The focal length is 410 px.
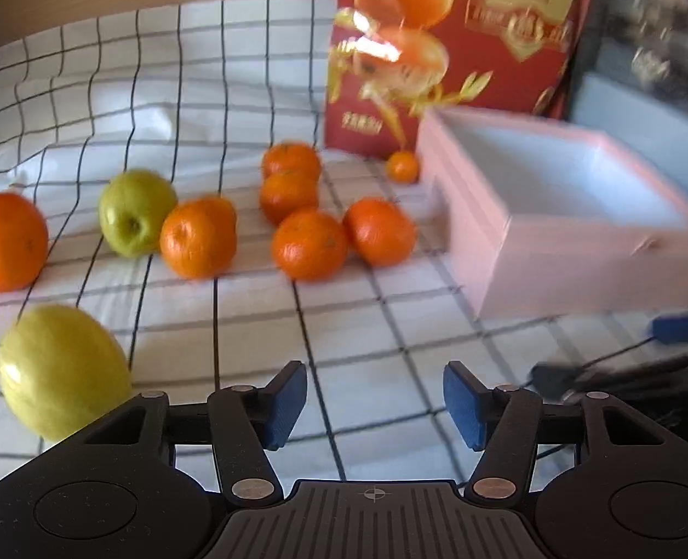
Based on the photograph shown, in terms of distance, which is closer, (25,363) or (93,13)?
(25,363)

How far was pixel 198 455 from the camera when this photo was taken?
0.15m

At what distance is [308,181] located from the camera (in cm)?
28.3

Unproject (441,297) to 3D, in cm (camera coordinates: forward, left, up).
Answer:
(24.0, -5.8, -1.1)

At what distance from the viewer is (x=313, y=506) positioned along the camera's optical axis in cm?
5.7

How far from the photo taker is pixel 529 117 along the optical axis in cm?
35.4

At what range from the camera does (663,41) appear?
28.1 centimetres

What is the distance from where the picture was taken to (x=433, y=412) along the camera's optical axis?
7.00 inches

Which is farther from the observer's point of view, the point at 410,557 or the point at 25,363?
the point at 25,363

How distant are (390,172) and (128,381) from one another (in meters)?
0.27

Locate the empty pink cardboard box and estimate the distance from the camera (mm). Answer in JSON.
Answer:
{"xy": [591, 260], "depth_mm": 198}

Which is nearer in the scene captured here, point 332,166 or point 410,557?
point 410,557

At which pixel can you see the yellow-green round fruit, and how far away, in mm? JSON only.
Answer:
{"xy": [63, 372], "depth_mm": 125}

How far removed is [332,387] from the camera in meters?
0.19

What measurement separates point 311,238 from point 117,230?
0.12 meters

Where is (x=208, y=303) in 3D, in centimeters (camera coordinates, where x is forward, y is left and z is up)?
(22.8, 7.8, -1.4)

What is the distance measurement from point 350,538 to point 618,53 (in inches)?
21.69

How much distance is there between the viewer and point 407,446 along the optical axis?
0.537 ft

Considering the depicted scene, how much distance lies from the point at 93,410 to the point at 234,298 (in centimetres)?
11.3
